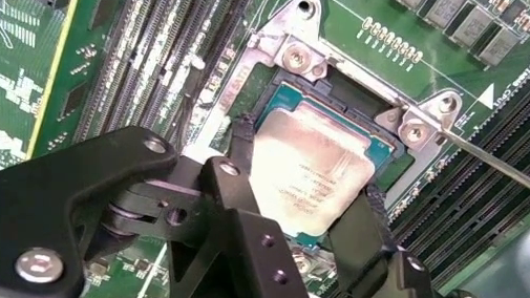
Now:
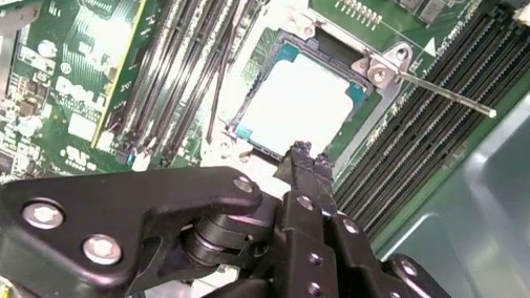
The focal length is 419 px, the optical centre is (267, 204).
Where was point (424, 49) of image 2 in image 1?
[478, 99]
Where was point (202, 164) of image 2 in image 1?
hidden
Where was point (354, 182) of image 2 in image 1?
hidden
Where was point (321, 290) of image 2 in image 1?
on the gripper
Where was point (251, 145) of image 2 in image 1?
hidden
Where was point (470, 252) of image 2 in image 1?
out of view
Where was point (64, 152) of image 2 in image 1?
out of view
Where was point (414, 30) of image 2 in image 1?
[466, 74]
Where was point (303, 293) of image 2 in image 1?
on the gripper
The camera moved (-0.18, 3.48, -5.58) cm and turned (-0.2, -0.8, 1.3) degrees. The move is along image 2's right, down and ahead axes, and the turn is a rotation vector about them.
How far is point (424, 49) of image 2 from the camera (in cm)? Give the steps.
Same point in image 1: (478, 99)
Lens distortion: small
Corrected for the turn = (478, 99) rotated by (0.2, 0.8, -1.3) degrees = (483, 92)
Disparity in x = 483 - 424 = 59 px
Pixels from centre = 483 - 267 = 216 px
Depth = (focal length × move right - pixels from centre × move ahead) / disparity = (419 × (-0.18) - 216 × (-5.58)) / 59 = (-75.42 - (-1205.28)) / 59 = 1129.86 / 59 = 19.2 cm
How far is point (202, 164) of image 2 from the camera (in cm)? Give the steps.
Same point in image 1: hidden, so can't triangulate
Estimated depth ≈ 23.1 cm
